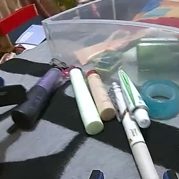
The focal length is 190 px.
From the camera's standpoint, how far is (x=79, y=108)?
0.583 feet

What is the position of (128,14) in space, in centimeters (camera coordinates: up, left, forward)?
(14.2, -6.6, 33.2)

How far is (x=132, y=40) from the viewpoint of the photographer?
0.177 metres

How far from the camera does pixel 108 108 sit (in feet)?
0.533

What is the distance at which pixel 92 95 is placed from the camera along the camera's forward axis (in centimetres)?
19.9

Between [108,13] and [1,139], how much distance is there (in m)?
0.276

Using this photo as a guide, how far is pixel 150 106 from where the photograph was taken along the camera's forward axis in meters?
0.158

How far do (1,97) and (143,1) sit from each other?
0.266 m

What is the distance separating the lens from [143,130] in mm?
151

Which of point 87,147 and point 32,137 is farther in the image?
point 32,137

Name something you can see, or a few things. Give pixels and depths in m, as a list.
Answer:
- green bottle [158,52]: 0.165 m
- white pen [138,147]: 0.125 m

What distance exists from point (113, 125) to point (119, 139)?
17 millimetres

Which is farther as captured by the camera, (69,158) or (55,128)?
(55,128)

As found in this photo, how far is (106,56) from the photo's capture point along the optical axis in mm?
214

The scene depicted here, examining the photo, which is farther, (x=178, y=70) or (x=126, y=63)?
(x=126, y=63)

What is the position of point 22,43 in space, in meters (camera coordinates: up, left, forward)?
(0.246, 0.352, 0.938)

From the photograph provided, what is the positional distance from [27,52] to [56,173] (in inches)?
11.93

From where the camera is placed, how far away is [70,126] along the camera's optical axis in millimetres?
174
